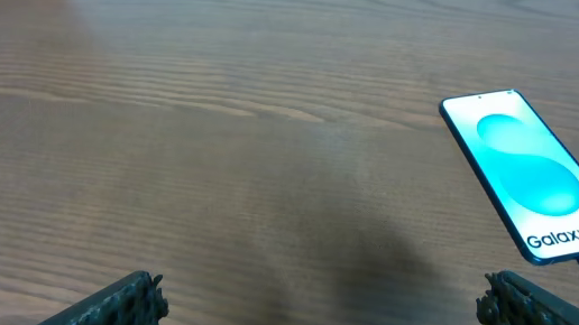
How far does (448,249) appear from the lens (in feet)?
0.742

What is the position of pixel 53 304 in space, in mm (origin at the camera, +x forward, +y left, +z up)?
(226, 140, -85)

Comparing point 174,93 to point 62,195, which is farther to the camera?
point 174,93

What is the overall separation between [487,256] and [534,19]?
335 millimetres

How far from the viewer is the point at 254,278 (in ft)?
0.740

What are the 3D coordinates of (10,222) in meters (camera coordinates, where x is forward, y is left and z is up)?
(0.268, 0.194, -0.042)

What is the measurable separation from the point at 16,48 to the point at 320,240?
0.414 metres

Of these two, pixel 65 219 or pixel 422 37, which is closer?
pixel 65 219

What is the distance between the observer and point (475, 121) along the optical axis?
29.0cm

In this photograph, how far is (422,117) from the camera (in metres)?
0.309

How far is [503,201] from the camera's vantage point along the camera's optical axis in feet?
0.783

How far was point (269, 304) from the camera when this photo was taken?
21.4cm

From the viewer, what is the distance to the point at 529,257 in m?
0.215

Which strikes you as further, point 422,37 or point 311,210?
point 422,37

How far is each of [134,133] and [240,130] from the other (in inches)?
3.59

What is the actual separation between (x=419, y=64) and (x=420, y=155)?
0.126m

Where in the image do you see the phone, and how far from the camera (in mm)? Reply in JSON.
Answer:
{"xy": [538, 175], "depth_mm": 249}

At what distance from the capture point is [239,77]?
364 mm
